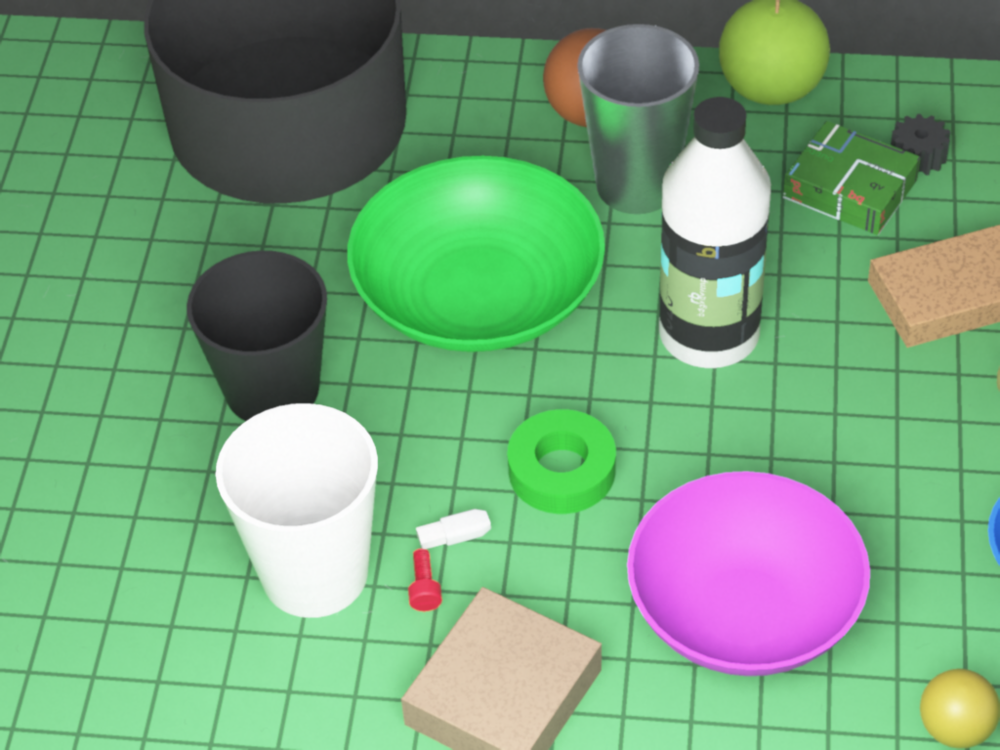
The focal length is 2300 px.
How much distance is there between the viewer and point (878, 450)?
1.387 metres

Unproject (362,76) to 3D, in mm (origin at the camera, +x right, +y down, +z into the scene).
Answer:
(-88, -192, 1485)

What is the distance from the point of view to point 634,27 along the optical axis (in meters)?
1.479

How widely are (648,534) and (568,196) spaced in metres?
0.271

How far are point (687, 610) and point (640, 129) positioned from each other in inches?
12.61

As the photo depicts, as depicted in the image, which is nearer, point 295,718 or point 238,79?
point 295,718

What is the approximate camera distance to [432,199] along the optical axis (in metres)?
1.505

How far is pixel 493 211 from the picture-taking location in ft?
4.948

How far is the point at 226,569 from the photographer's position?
4.423ft

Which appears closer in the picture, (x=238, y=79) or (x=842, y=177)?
(x=842, y=177)

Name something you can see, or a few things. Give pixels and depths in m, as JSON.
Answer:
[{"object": "cup", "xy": [636, 130], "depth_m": 1.450}]

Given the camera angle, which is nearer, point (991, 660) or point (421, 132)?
point (991, 660)

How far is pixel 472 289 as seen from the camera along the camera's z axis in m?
1.478

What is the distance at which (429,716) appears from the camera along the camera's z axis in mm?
1251

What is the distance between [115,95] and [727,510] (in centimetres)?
56.1

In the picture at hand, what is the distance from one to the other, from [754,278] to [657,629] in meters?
0.244

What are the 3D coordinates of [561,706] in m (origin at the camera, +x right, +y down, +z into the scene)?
(0.033, 0.180, 1.251)

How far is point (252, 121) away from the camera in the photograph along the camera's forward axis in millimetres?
1480
